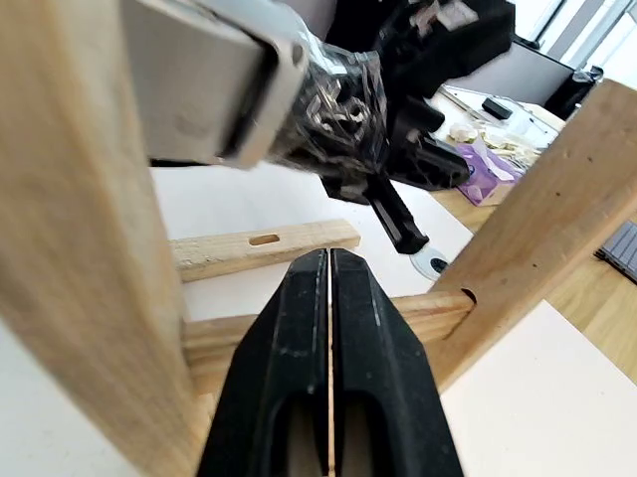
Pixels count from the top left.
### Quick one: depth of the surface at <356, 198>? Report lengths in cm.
About 18.5 cm from the camera.

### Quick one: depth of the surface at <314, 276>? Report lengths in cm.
About 8.1 cm from the camera.

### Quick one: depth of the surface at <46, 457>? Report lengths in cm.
About 15.8 cm from the camera.

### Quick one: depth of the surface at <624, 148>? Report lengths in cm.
About 11.8 cm from the camera.

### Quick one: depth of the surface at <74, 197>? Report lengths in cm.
About 6.2 cm from the camera.

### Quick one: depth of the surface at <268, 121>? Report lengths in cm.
About 11.4 cm from the camera.

